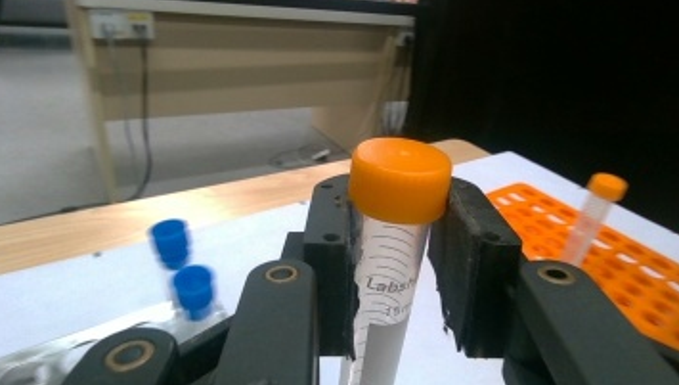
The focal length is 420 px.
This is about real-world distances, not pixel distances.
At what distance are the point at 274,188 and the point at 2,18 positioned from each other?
3.878 m

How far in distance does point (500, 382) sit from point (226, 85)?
1507mm

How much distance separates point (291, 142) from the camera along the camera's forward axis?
2246 millimetres

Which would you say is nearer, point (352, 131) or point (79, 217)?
point (79, 217)

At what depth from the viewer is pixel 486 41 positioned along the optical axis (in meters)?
1.390

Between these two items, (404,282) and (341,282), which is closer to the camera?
(341,282)

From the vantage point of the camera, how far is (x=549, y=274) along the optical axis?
2.90 inches

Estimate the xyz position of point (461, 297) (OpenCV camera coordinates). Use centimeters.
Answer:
(2.5, 2.2, 8.4)

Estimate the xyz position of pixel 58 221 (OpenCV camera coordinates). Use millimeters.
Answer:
(-274, 28, 409)

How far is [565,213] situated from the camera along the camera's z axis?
422 millimetres

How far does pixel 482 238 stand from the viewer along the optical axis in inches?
3.09

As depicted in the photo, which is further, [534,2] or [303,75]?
[303,75]

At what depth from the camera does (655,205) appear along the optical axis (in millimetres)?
1029

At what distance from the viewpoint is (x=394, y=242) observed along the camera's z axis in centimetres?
9.6

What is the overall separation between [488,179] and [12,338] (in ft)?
1.728

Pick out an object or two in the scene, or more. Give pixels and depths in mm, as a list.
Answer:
- capped tube (385, 292): 102 mm

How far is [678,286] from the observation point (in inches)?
13.19

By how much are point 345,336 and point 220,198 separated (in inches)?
16.61
